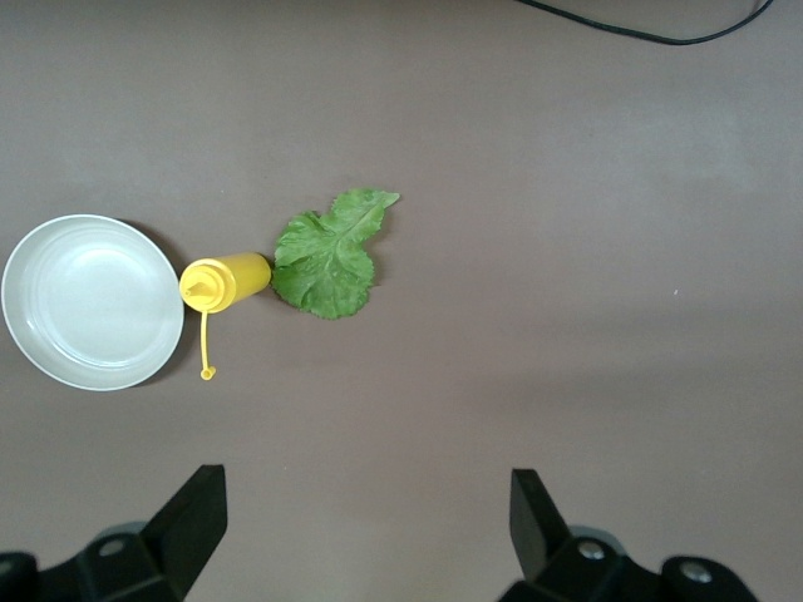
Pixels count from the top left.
Input: find the forward offset of the yellow squeeze bottle from the fingertips along the tool axis
(Unit: inches)
Output: 9.8 inches from the fingertips.
Input: How much approach distance remains between the fingertips and the green lettuce leaf, in inches?
Output: 15.1 inches along the approach axis.
Input: Give me the side offset to the yellow squeeze bottle, measured from the fingertips. (Unit: inches)
Output: Maybe 5.7 inches to the left.
Input: The green lettuce leaf, left or right of the fingertips, and how much, in inches?
Output: Close to 2.9 inches to the left.
Input: What vertical jog, in the gripper's own frame, puts the fingertips in line with the green lettuce leaf, in inches?
Output: A correction of 2.1 inches up.
Input: Where is the yellow squeeze bottle vertically relative to where my hand is pointing, in the wrist camera image, in inches?
Output: Move 1.9 inches up.
